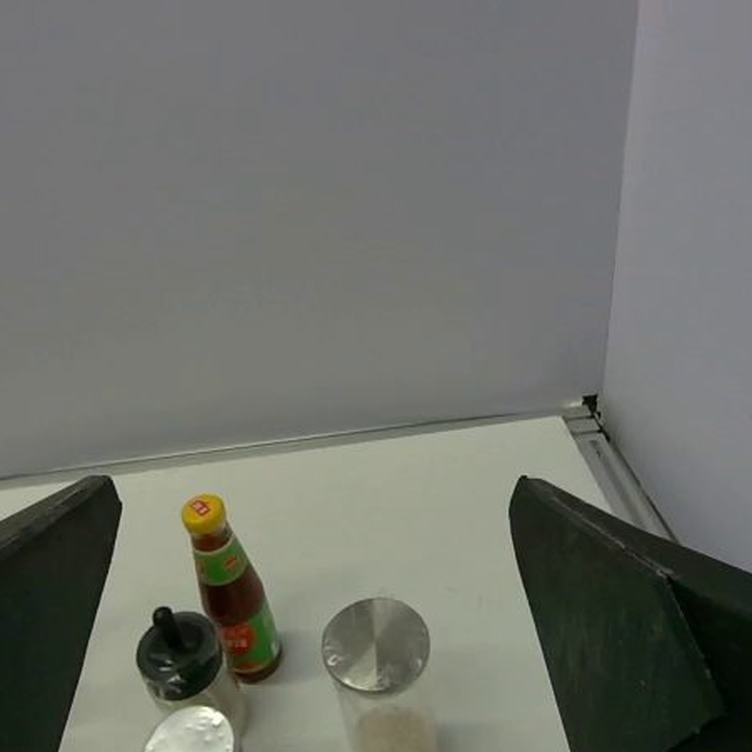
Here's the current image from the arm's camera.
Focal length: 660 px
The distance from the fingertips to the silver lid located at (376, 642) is 0.294 m.
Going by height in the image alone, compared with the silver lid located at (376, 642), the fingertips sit higher.
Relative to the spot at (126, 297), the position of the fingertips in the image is lower.
